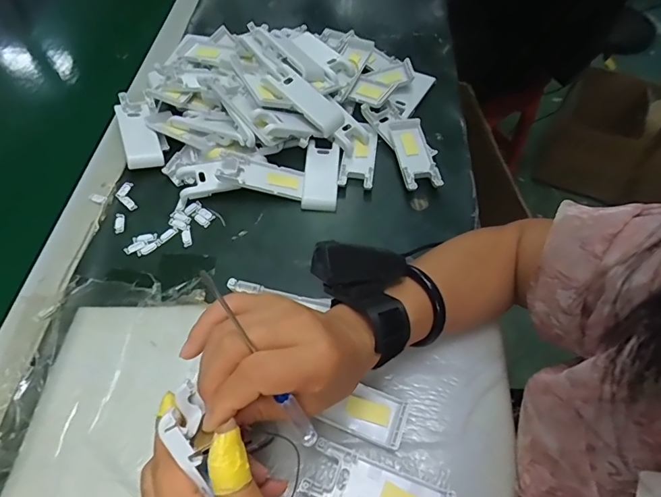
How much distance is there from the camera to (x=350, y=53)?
0.565 m

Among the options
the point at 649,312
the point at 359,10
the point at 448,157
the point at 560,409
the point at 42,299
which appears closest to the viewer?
the point at 649,312

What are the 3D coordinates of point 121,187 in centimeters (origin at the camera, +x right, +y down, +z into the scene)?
(-23.2, -6.8, 47.3)

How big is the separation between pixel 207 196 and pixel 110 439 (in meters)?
0.251

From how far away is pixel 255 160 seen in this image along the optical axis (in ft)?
1.589

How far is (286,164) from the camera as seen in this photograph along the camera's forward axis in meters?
0.495

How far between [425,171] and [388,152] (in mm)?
55

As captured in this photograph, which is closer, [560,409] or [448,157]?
[560,409]

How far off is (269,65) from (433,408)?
0.426 m

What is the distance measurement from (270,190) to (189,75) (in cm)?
20.2

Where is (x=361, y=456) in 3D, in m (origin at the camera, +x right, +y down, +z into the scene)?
(0.023, 0.158, 0.323)

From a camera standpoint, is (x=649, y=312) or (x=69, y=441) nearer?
(x=649, y=312)

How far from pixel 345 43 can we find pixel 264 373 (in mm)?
490

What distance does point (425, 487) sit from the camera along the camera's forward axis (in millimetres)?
311

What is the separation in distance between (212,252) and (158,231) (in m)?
0.064

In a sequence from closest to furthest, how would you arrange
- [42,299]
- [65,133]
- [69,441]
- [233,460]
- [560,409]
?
[233,460] < [560,409] < [69,441] < [42,299] < [65,133]

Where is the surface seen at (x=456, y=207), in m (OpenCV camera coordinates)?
(0.139, -0.045, 0.471)

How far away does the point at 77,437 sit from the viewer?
1.065 ft

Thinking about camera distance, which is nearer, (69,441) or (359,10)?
(69,441)

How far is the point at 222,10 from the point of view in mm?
695

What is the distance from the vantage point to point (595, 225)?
281mm

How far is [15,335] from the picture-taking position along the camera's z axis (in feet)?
1.220

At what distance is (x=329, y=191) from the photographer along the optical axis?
0.477m
